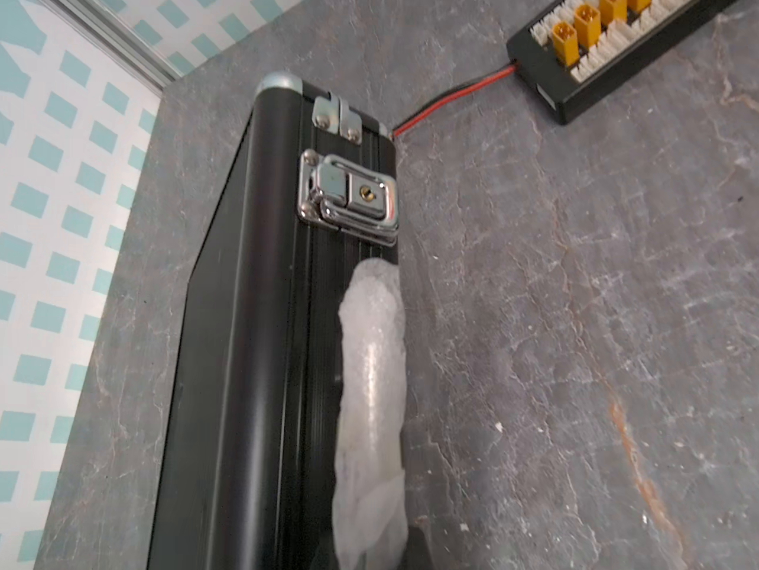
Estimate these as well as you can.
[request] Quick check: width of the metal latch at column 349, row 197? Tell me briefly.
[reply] About 2.2 cm across.
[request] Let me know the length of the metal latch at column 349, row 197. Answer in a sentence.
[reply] I'd put the metal latch at column 349, row 197 at 3.2 cm.
